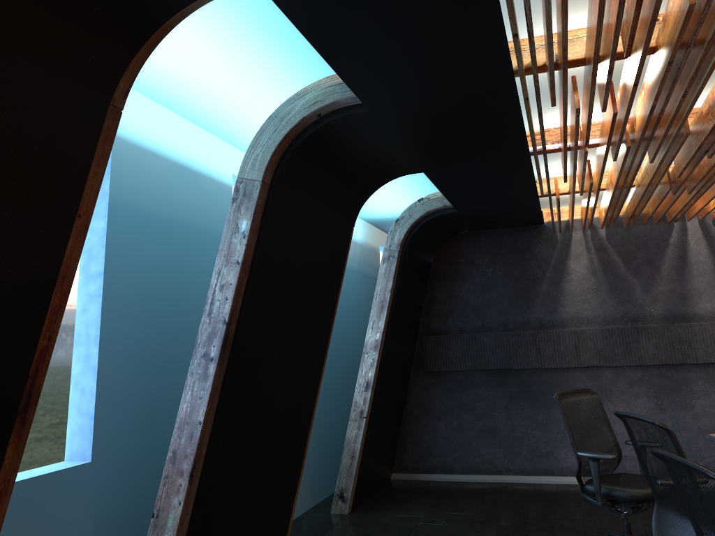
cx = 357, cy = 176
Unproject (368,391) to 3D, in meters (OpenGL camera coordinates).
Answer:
(0.11, -2.28, -6.48)

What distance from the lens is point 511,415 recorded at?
295 inches

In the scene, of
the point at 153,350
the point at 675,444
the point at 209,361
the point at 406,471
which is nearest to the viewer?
the point at 675,444

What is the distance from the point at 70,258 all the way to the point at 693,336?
7.02 metres

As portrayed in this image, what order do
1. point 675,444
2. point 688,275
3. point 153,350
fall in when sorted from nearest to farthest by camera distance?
point 675,444 < point 153,350 < point 688,275

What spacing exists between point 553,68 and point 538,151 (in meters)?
2.03

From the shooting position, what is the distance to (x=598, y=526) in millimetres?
5495

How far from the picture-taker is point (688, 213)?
720 cm

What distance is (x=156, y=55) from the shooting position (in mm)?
4033

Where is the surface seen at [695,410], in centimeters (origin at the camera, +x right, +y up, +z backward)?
(382, -264, -692)

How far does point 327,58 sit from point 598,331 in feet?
19.3

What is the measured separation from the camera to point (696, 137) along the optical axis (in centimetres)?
434

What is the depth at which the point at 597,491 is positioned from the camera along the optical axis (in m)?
4.50

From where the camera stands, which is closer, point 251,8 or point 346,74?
point 346,74

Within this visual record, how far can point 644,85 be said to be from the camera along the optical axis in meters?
3.63

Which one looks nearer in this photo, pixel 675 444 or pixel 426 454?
pixel 675 444

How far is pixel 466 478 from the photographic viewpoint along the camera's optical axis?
24.5 ft

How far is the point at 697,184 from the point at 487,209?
2072 millimetres

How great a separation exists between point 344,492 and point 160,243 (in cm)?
350

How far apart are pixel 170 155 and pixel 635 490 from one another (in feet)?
14.0

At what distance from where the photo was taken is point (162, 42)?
152 inches

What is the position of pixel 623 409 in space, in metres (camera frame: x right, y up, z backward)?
(3.11, -2.72, -7.14)
